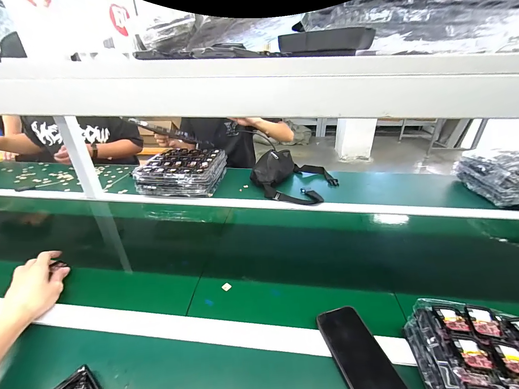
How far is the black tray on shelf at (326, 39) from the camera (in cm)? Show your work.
Edges: (278, 45), (374, 37)
Physical span ≈ 11.6 cm
Span in pixels = √((374 − 278)² + (45 − 37)²) = 96 px
Focal length ≈ 240 px
Depth = focal length × physical span ÷ span in pixels = 240 × 11.6 ÷ 96 = 29.0 cm
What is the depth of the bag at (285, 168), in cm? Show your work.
Edges: (252, 167), (323, 202)
Physical span ≈ 30.4 cm
Span in pixels = √((323 − 252)² + (202 − 167)²) = 79 px
Depth = focal length × physical span ÷ span in pixels = 240 × 30.4 ÷ 79 = 92.4 cm
